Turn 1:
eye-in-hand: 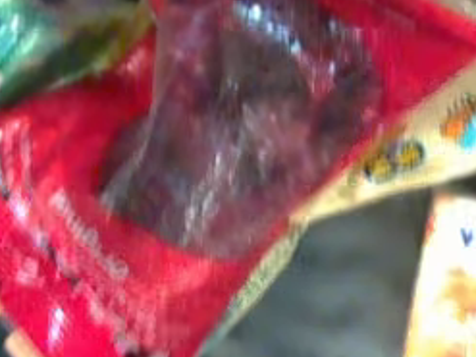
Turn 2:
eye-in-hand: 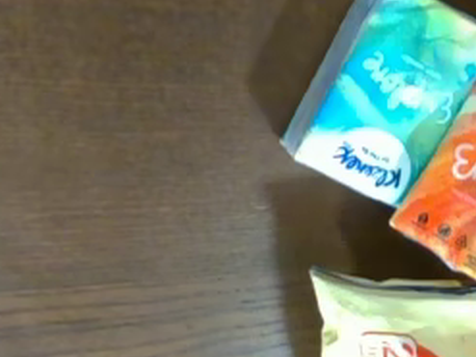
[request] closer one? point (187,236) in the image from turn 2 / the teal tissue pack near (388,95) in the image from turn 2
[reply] the teal tissue pack near (388,95) in the image from turn 2
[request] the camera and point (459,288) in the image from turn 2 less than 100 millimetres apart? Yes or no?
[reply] no
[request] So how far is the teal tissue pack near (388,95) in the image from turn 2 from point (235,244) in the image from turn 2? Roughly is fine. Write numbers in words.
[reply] eighty-eight millimetres
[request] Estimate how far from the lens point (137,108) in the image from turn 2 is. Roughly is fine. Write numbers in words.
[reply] two hundred thirty-nine millimetres
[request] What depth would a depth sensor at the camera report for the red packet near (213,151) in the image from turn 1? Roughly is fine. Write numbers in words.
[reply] one hundred sixty-two millimetres
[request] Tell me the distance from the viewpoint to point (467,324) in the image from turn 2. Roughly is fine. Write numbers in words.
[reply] two hundred thirty-seven millimetres
